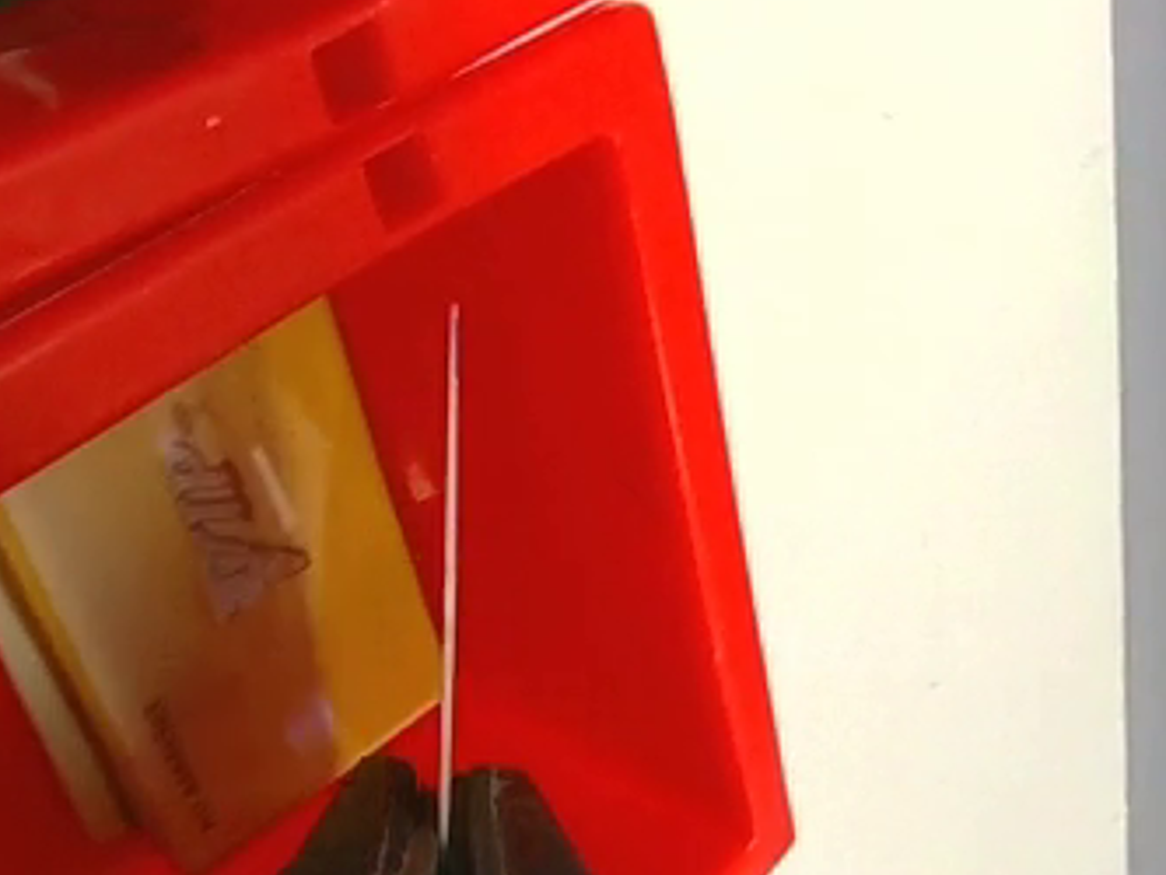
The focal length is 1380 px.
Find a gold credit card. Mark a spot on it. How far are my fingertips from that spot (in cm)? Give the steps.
Where the fingertips would meet: at (440, 777), depth: about 14.9 cm
Gold credit card: at (211, 579), depth: about 19.6 cm
Forward = object depth - fingertip depth = 19.6 - 14.9 = 4.7 cm
Right of the fingertips: about -3.3 cm
Down from the fingertips: about -2.2 cm
Total distance = sqrt(forward^2 + right^2 + down^2) = sqrt(4.7^2 + (-3.3)^2 + (-2.2)^2) = 6.1 cm
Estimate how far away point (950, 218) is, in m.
0.32
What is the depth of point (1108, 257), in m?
0.37
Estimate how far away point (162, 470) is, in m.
0.19
